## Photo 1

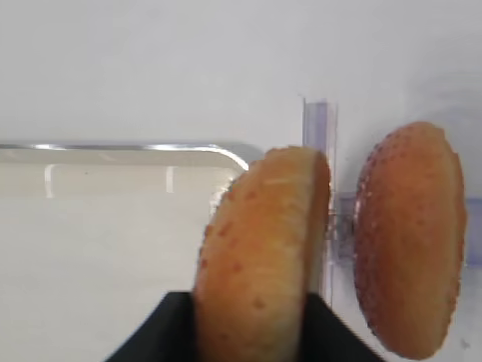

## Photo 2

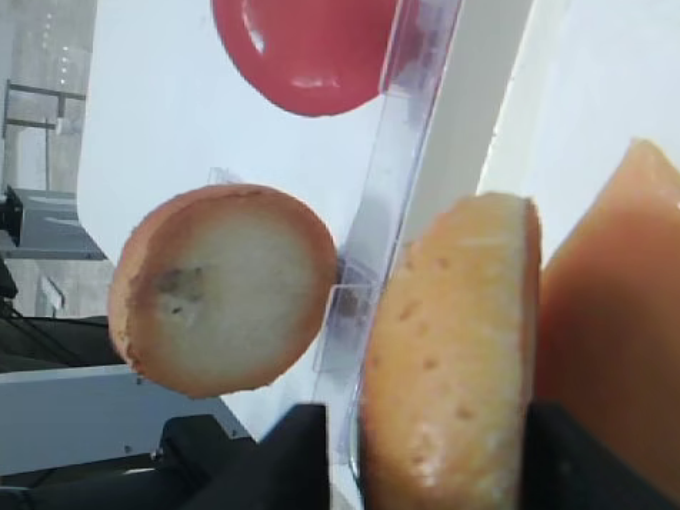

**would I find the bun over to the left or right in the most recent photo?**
left

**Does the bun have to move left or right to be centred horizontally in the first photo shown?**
left

